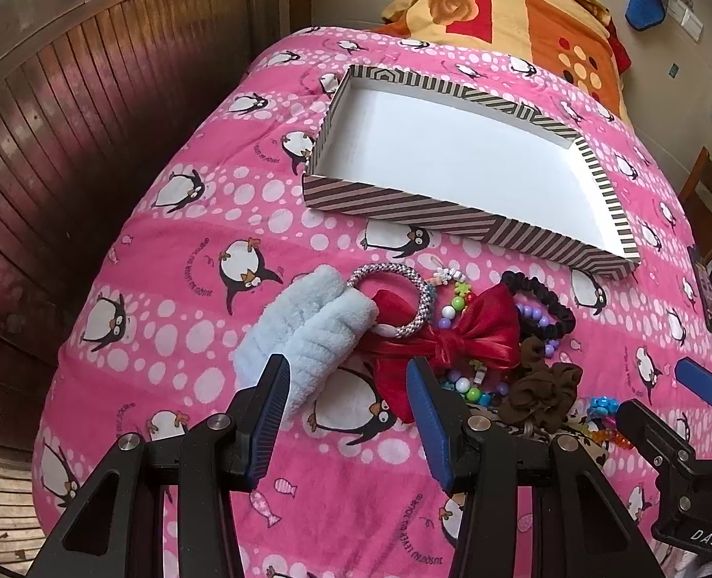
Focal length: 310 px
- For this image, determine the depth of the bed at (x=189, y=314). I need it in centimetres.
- The depth is 19.1 centimetres.
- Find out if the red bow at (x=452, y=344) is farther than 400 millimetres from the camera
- no
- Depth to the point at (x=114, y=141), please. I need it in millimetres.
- It's 278 millimetres away.
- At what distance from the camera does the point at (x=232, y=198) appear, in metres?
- The depth is 0.240 metres.
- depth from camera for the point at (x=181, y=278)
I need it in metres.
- Roughly 0.204 metres.
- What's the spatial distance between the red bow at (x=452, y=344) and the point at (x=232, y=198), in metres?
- I'd say 0.204 metres.
